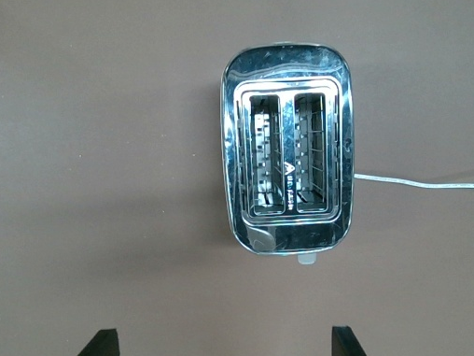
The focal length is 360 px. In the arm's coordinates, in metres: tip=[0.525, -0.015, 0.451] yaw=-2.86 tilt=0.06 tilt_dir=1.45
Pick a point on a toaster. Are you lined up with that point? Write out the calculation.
Toaster: pixel (286, 147)
Spot straight below the gripper: (243, 213)
Gap right in the image ≈ 0.053 m
Gap up in the image ≈ 0.078 m
Image right, in the arm's axes = (cos(yaw), sin(yaw)) = (cos(-2.86), sin(-2.86)) = (-0.961, -0.278)
Image up, in the arm's axes = (-sin(yaw), cos(yaw)) = (0.278, -0.961)
Move = gap right · image right + gap up · image up = 0.053 · (-0.961, -0.278) + 0.078 · (0.278, -0.961) = (-0.029, -0.090) m
Target = tip + move = (0.525, -0.015) + (-0.029, -0.090) = (0.496, -0.105) m
Distance to move = √((-0.029)² + (-0.090)²) = 0.095 m
Lined up (within 0.02 m)? 0.095 ≥ 0.02, so no
